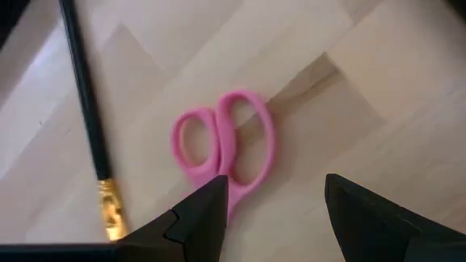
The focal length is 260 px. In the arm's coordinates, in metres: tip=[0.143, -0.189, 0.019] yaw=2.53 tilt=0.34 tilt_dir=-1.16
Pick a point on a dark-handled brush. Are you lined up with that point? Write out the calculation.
Dark-handled brush: at (85, 105)
Going straight down, the gripper lands at: (295, 166)
Offset right in the picture: about -0.133 m
Offset up in the picture: about 0.031 m
Picture right, in the arm's axes = (cos(yaw), sin(yaw)) = (cos(2.53), sin(2.53)) = (-0.819, 0.574)
Picture up, in the arm's axes = (-sin(yaw), cos(yaw)) = (-0.574, -0.819)
Move = offset right * picture right + offset up * picture up = -0.133 * (-0.819, 0.574) + 0.031 * (-0.574, -0.819) = (0.091, -0.102) m
New position = tip + move = (0.143, -0.189) + (0.091, -0.102) = (0.234, -0.291) m
Length of the move = sqrt(0.091^2 + (-0.102)^2) = 0.137 m
Lined up (within 0.02 m)? 0.137 >= 0.02, so no
